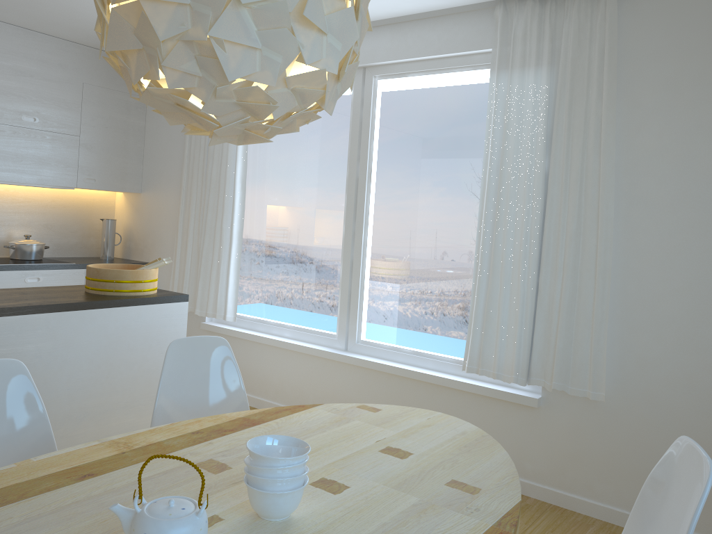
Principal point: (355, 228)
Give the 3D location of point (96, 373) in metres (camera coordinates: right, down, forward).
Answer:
(-1.28, 0.72, 3.04)

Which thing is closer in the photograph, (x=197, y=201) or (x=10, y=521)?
(x=10, y=521)

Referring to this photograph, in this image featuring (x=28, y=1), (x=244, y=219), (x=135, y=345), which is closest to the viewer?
(x=135, y=345)

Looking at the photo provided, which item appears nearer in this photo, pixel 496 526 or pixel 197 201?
pixel 496 526

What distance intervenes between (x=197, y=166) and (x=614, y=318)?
3295 mm

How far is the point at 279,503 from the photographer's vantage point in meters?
1.38

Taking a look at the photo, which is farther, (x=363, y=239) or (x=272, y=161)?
(x=272, y=161)

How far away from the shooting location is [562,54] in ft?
10.6

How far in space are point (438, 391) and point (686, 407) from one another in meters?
1.32

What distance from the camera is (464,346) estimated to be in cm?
368

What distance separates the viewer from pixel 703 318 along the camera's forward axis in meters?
2.87

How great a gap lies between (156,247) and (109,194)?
798 millimetres

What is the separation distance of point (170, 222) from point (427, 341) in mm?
2560

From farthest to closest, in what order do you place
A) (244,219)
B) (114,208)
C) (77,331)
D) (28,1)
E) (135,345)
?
(114,208), (244,219), (28,1), (135,345), (77,331)

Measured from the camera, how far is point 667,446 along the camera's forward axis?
9.65ft

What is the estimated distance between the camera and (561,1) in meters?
3.28

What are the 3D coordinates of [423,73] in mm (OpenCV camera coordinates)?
(428, -978, 3887)

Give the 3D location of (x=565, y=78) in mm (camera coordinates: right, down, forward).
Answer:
(1097, -785, 3221)

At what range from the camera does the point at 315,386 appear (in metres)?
4.23

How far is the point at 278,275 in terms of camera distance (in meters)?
4.59

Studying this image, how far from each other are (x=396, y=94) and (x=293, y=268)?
1.46 metres

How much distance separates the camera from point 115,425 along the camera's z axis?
10.3 ft

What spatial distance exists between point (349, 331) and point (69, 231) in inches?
111
